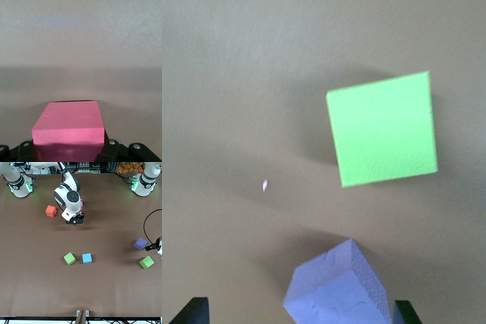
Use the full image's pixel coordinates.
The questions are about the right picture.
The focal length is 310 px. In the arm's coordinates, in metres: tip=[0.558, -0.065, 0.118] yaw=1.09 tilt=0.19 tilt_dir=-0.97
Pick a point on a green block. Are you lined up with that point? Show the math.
Green block: at (383, 128)
Where the gripper would land: (322, 231)
Gap right in the picture ~ 0.046 m
Gap up in the picture ~ 0.093 m
Picture right, in the arm's axes = (cos(yaw), sin(yaw)) = (cos(1.09), sin(1.09)) = (0.462, 0.887)
Picture up, in the arm's axes = (-sin(yaw), cos(yaw)) = (-0.887, 0.462)
Move = gap right * picture right + gap up * picture up = 0.046 * (0.462, 0.887) + 0.093 * (-0.887, 0.462) = (-0.061, 0.084) m
New position = tip + move = (0.558, -0.065) + (-0.061, 0.084) = (0.497, 0.019) m
Length of the move = sqrt((-0.061)**2 + 0.084**2) = 0.104 m
Lined up (within 0.02 m)? 0.104 >= 0.02, so no
